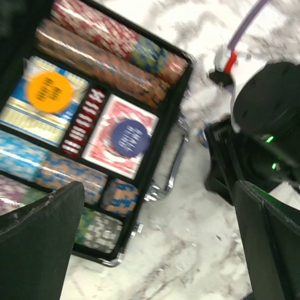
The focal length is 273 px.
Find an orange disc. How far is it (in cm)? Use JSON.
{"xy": [50, 91], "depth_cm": 31.0}
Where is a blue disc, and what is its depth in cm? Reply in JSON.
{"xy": [129, 137], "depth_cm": 33.7}
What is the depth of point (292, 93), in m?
0.166
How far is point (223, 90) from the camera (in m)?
0.439
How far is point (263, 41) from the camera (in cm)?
48.9
